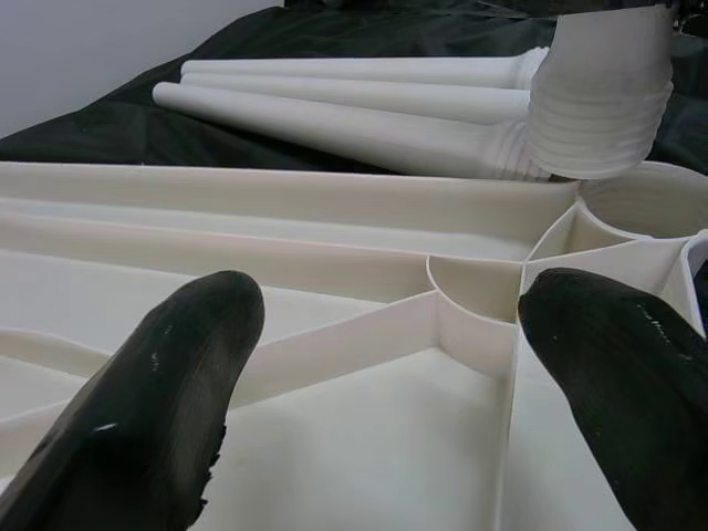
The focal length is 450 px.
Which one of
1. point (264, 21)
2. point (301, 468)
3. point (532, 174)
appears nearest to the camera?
point (301, 468)

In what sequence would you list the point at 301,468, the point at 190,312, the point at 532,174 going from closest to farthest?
the point at 190,312 → the point at 301,468 → the point at 532,174

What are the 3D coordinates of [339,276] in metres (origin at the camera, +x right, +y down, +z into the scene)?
(-0.010, 0.006, 0.225)

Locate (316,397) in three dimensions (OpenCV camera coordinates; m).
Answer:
(-0.017, 0.055, 0.183)

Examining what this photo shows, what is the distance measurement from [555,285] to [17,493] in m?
0.090

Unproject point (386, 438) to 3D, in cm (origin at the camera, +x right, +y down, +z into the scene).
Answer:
(1.0, 6.4, 16.4)

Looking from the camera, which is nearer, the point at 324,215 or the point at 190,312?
the point at 190,312

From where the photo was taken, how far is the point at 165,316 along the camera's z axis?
0.071 meters

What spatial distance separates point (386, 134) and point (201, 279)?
22.8 centimetres

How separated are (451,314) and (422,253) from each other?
0.121 ft

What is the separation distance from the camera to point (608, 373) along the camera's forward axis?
7.4 cm

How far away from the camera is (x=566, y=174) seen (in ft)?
0.647

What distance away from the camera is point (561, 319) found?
85 millimetres

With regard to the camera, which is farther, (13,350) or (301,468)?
(13,350)

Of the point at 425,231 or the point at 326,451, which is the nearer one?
the point at 326,451

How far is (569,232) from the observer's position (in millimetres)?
215

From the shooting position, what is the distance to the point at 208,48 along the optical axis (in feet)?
2.345

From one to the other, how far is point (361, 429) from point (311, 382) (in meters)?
0.031

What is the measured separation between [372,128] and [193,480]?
26.8 centimetres

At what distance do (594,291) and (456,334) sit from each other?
0.337ft

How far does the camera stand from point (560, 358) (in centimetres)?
8.9

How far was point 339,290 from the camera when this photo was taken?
0.229 metres

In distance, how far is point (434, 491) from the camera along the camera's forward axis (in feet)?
0.473
